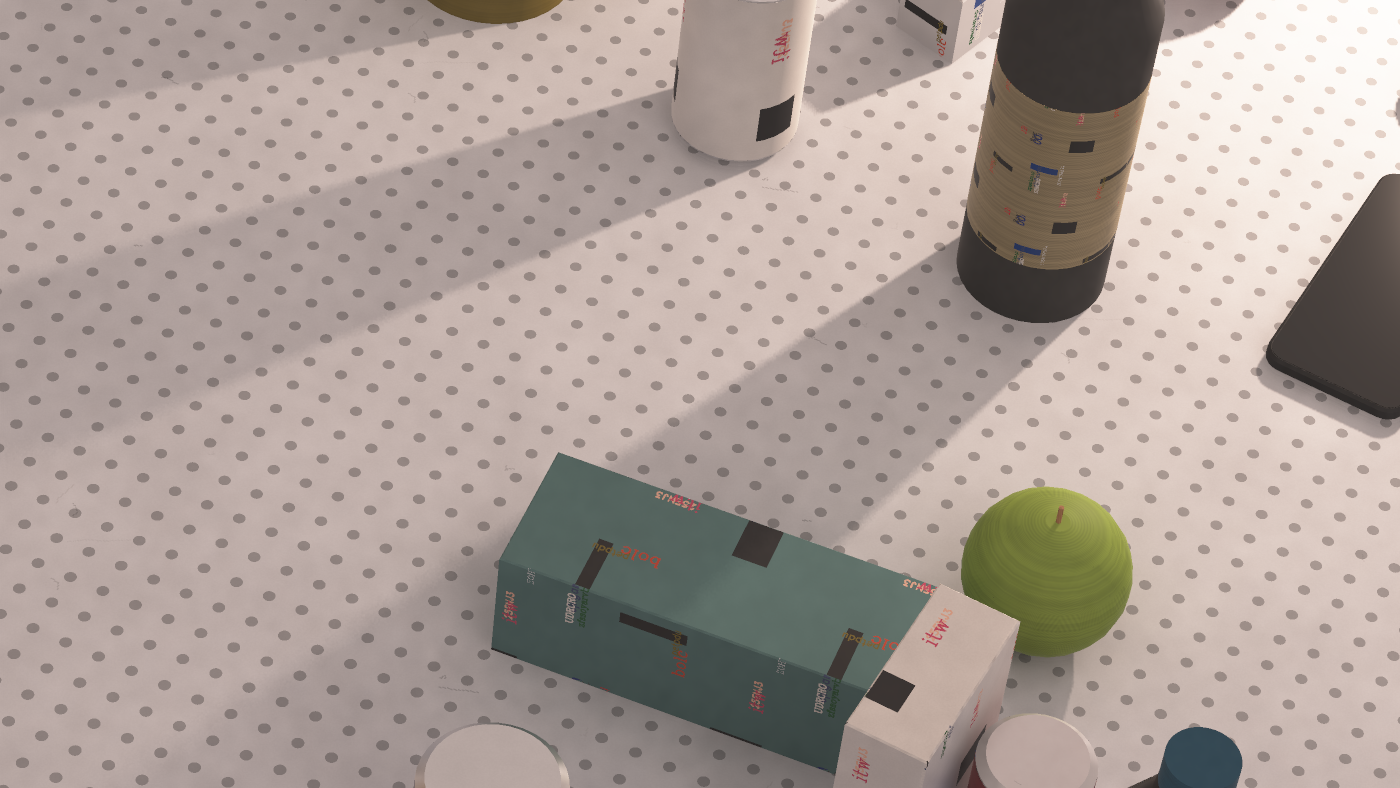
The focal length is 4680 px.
- the box at x=698, y=611 range from camera: 212 centimetres
- sensor-to-surface at x=318, y=553 distance: 221 centimetres
- estimated depth of the surface at x=1005, y=60: 224 centimetres
- depth to the surface at x=636, y=661: 215 centimetres
- the surface at x=1390, y=651 depth (from camera): 223 centimetres
